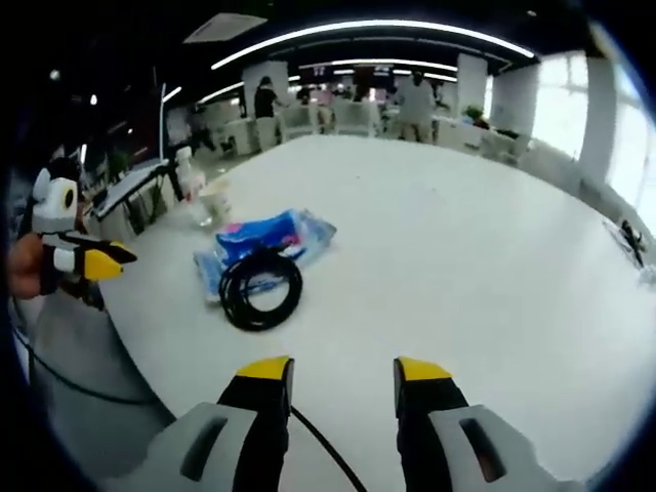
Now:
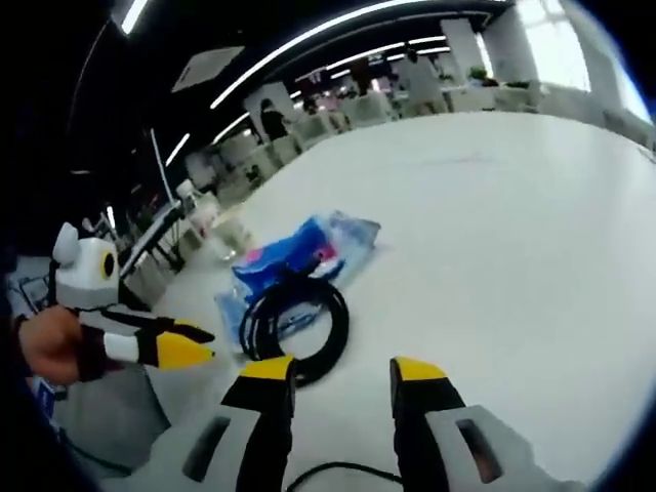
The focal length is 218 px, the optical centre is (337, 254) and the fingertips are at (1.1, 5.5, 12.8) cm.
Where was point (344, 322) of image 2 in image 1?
[298, 291]
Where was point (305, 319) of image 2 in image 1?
[269, 284]
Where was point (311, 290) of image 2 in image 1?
[277, 264]
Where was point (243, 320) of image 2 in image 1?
[221, 278]
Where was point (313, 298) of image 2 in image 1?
[277, 271]
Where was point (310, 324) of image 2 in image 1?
[272, 288]
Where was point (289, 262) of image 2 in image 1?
[264, 240]
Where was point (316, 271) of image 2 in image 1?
[284, 251]
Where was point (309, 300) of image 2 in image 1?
[274, 271]
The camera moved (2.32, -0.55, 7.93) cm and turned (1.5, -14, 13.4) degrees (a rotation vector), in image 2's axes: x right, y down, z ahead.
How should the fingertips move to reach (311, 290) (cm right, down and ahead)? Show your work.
In image 1: (277, 264)
Lens distortion: small
Corrected for the turn = (277, 264) rotated by (-1.5, 14, -13.4) degrees = (336, 276)
Disparity in x = 336 − 311 = 25 px
Pixels from centre = 336 − 337 = -1 px
Depth = (focal length × move right − pixels from centre × move ahead) / disparity = (218 × 2.32 − (-1) × 7.93) / 25 = (505.76 − (-7.93)) / 25 = 513.69 / 25 = 20.5 cm
Right of the camera = (x − centre x) × depth / focal length = (311 − 337) × 20.5 / 218 = -2.4 cm
Down from the camera = (y − centre y) × depth / focal length = (290 − 254) × 20.5 / 218 = 3.4 cm
From the fingertips = (right, down, depth) − fingertips = (-2.4, 3.4, 20.5) − (1.1, 5.5, 12.8) = (-3.5, -2.1, 7.7) cm
Would closing now pinch that exact spot? no
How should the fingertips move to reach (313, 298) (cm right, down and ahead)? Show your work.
In image 1: (277, 271)
Lens distortion: small
Corrected for the turn = (277, 271) rotated by (-1.5, 14, -13.4) degrees = (337, 283)
Disparity in x = 337 − 313 = 24 px
Pixels from centre = 337 − 337 = 0 px
Depth = (focal length × move right − pixels from centre × move ahead) / disparity = (218 × 2.32 − 0 × 7.93) / 24 = (505.76 − 0) / 24 = 505.76 / 24 = 21.1 cm
Right of the camera = (x − centre x) × depth / focal length = (313 − 337) × 21.1 / 218 = -2.3 cm
Down from the camera = (y − centre y) × depth / focal length = (298 − 254) × 21.1 / 218 = 4.3 cm
From the fingertips = (right, down, depth) − fingertips = (-2.3, 4.3, 21.1) − (1.1, 5.5, 12.8) = (-3.4, -1.2, 8.3) cm
Would closing now pinch that exact spot? no
